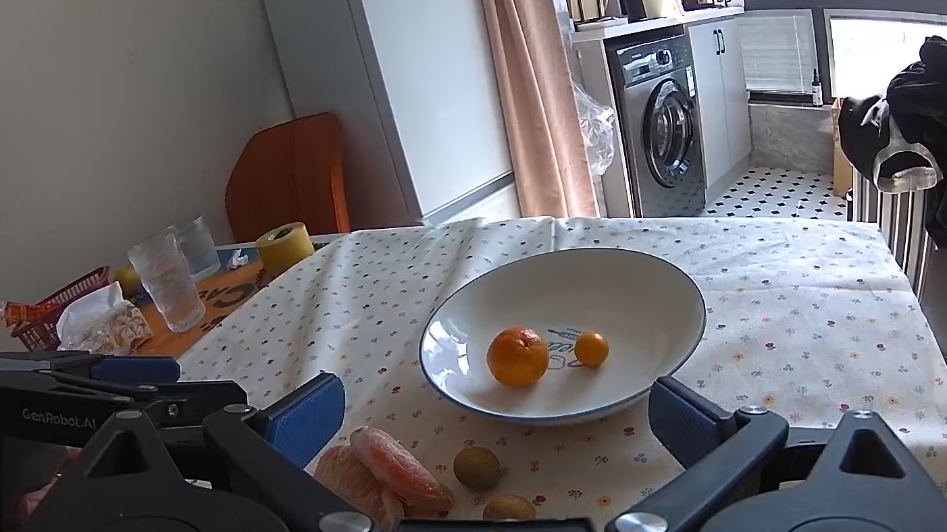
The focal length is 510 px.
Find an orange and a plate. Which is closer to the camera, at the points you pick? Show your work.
Orange: at (515, 354), depth ≈ 33.8 cm
Plate: at (627, 296), depth ≈ 39.5 cm
Comparison: 33.8 < 39.5
Closer to the camera: orange
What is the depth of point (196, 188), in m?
1.275
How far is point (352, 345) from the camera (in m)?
0.455
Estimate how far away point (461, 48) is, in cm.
119.1
